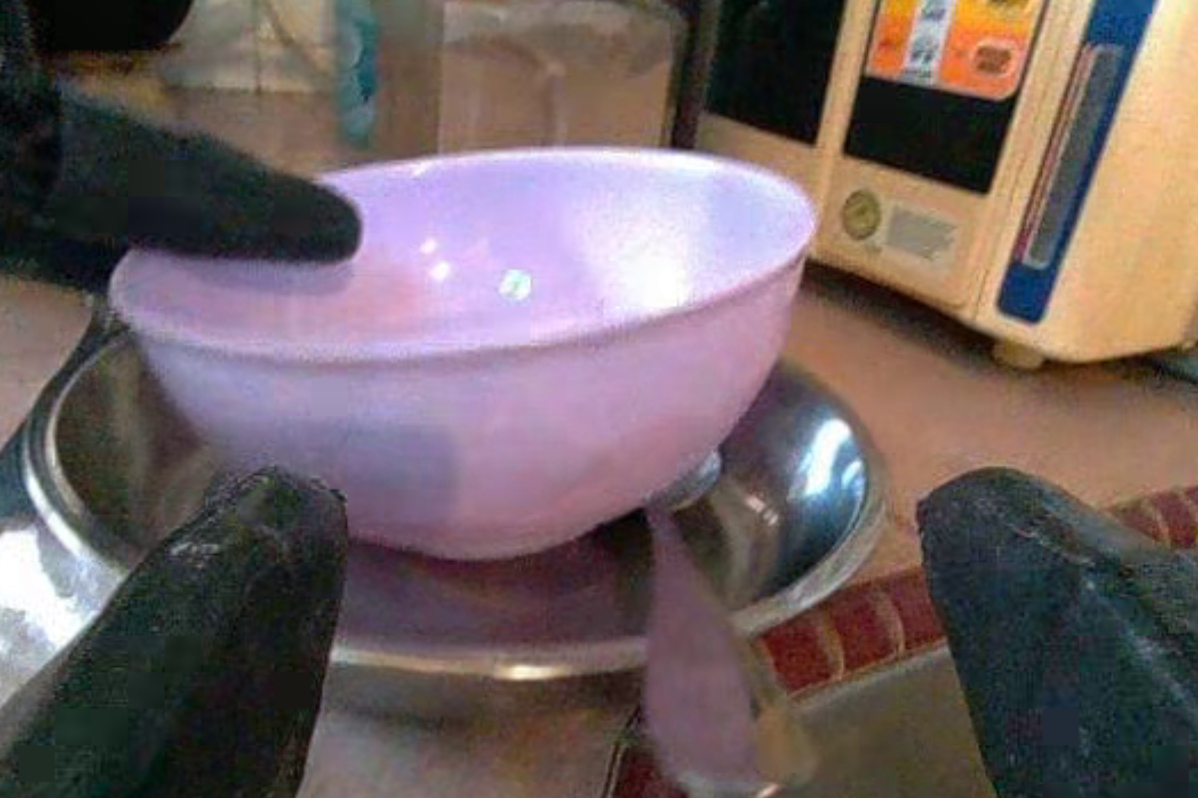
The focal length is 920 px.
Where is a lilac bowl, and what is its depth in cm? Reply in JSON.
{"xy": [458, 431], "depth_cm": 14.5}
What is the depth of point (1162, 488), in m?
0.284
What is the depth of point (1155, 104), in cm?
27.7
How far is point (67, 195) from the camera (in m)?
0.167
